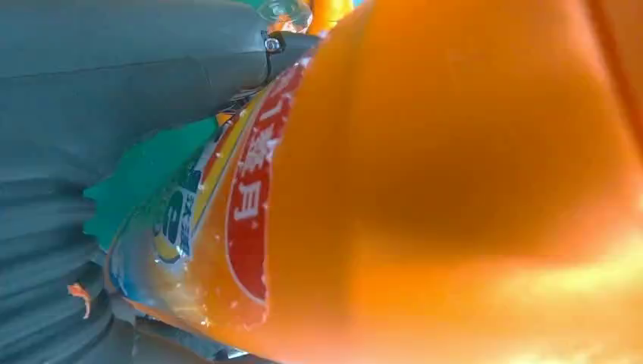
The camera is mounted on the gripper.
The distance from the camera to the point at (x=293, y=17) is 0.351 metres.
